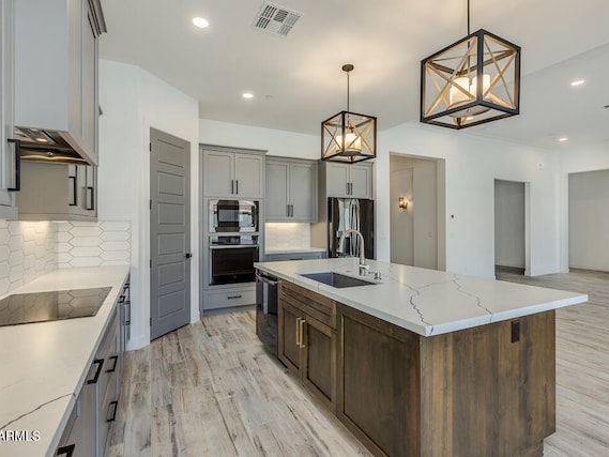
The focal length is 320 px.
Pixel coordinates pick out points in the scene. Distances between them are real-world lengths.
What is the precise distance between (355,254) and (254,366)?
107 inches

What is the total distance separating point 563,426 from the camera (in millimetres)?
2078

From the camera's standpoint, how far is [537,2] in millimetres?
2300

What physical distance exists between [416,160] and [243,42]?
17.3 feet

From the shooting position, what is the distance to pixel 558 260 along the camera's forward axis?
812cm

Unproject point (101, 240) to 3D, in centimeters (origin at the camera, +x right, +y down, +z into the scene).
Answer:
(-199, 11, 313)

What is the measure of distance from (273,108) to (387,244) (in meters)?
3.24

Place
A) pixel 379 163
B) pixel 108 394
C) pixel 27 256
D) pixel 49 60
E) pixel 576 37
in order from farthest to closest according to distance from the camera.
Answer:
pixel 379 163 → pixel 576 37 → pixel 27 256 → pixel 108 394 → pixel 49 60

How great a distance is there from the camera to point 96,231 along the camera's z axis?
10.2ft

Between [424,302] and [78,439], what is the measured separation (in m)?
1.48

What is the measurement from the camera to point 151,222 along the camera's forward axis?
345 cm

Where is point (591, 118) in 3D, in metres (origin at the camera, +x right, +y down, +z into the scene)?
(4.87, -1.88, 5.46)

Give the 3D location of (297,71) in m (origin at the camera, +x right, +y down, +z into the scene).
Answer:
(-0.08, -1.66, 3.38)

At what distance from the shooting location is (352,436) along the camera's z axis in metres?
1.97

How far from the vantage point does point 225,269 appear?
450cm

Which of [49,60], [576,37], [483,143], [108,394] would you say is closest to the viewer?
[49,60]

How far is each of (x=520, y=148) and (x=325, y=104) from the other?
573cm

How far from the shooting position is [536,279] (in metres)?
7.22

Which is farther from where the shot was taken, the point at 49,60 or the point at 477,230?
the point at 477,230

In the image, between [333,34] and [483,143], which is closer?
[333,34]

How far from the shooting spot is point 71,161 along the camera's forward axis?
1.73 metres

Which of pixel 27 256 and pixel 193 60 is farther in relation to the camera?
pixel 193 60

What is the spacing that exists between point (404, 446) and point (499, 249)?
936 centimetres
